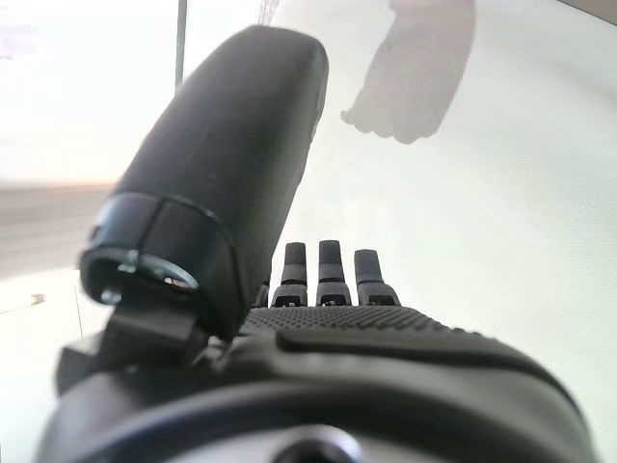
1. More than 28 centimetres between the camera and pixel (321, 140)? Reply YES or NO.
YES
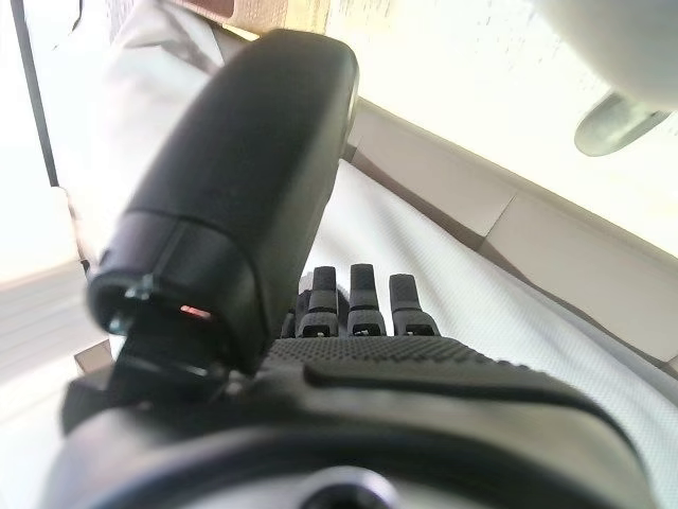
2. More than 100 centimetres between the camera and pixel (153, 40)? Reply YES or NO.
NO
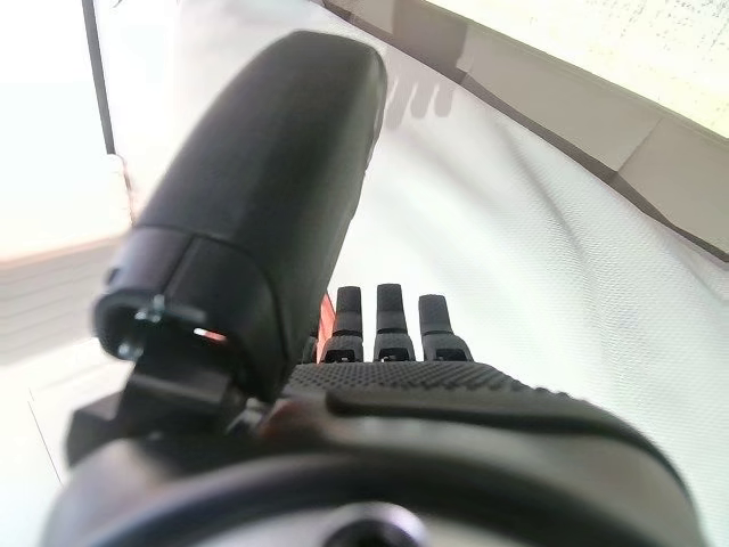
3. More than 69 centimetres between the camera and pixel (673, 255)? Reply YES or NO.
NO
